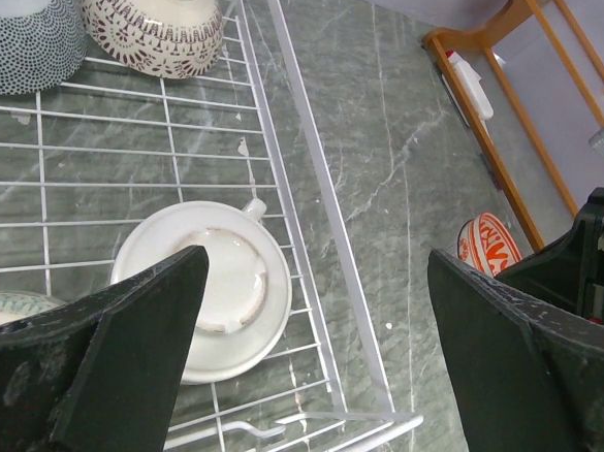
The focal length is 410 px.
Input: How far do I need to slide sideways to line up with the rack at x=118, y=144? Roughly is fine.
Output: Left by 17 centimeters.
Input: Relative to the TCP, is the blue-dotted bowl at x=9, y=307 off to the right?
Output: No.
Input: Tool tip moves 10 centimeters along its heading. Still short of the rack at x=118, y=144 afterwards?
Output: Yes.
Input: From where this photo was taken, how far away is the blue-dotted bowl at x=9, y=307? Roughly is fine.
Output: Approximately 19 centimeters.
